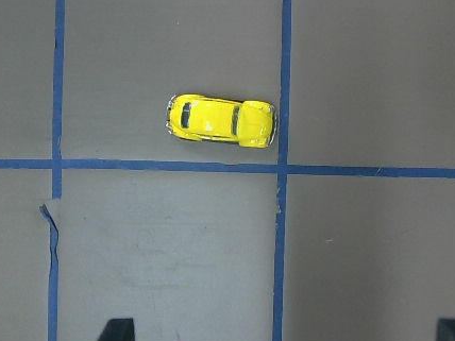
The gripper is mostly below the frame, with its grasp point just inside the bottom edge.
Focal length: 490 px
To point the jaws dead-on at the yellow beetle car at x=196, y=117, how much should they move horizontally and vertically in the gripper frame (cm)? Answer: left: 6.1; up: 5.8
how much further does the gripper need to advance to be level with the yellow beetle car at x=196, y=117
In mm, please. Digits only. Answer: 347
